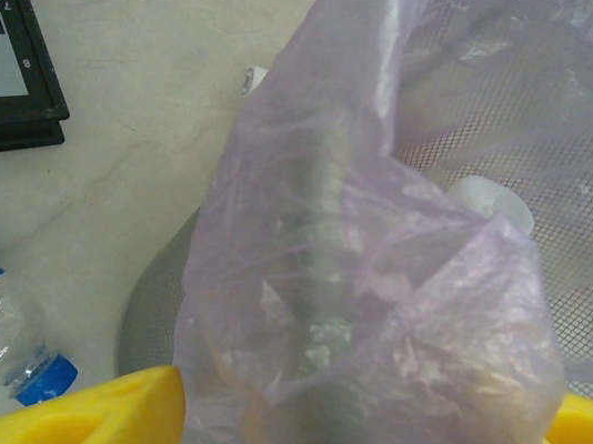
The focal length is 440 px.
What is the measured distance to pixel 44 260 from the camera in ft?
0.940

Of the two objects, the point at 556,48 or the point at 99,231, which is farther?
the point at 99,231

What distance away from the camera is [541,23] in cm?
20.1

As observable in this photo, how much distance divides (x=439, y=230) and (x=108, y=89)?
1.100 ft

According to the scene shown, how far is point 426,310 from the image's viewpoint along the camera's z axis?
62 millimetres

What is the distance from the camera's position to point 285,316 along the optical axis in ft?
0.222

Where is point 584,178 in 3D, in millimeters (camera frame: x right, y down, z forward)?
(152, -23, 224)

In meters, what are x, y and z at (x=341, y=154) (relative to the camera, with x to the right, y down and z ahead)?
(0.007, -0.011, 0.071)

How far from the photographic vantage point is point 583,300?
224 mm

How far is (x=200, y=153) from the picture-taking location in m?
0.366

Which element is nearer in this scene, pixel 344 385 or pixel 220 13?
pixel 344 385

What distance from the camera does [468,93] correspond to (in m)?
0.236

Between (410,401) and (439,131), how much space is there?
0.221 meters

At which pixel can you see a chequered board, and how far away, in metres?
[4,57], 0.268 metres

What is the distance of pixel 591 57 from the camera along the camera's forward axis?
0.201 metres

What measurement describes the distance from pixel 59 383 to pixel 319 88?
0.247 meters

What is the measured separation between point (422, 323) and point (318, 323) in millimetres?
15

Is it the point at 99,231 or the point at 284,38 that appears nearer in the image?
the point at 99,231
